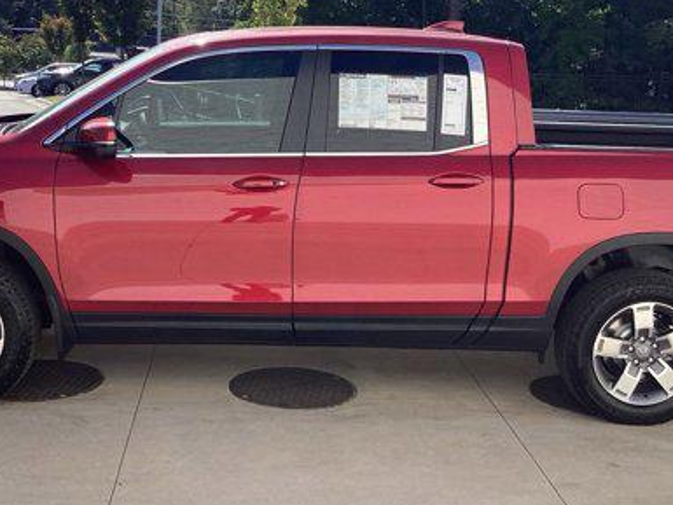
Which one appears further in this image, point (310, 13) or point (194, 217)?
point (310, 13)

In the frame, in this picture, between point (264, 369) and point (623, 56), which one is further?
point (623, 56)

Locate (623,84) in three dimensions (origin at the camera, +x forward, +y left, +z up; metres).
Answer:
(33.48, -10.10, 5.92)

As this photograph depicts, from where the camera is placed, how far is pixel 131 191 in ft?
14.9

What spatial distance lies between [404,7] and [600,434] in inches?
1293

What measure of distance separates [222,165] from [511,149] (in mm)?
1403

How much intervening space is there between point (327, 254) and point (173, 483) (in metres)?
1.30

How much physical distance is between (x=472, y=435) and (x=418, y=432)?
265 millimetres

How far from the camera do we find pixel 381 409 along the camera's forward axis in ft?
16.2

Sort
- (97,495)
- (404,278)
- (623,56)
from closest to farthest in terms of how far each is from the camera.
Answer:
(97,495) → (404,278) → (623,56)

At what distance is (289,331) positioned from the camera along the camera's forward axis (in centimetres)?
475

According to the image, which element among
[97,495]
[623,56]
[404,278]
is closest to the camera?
[97,495]

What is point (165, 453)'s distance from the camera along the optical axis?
431 centimetres

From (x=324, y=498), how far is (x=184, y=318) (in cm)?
124

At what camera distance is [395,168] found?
4.58 m

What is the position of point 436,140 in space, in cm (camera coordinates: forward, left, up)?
(464, -49, 55)

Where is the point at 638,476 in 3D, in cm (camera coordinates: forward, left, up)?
(431, -136, -101)

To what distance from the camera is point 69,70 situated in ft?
121

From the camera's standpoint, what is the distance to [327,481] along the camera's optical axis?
410 cm

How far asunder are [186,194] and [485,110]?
151 centimetres

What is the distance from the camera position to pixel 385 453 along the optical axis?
441 centimetres

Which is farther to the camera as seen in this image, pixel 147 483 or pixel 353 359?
pixel 353 359

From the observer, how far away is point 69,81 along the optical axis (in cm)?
3572
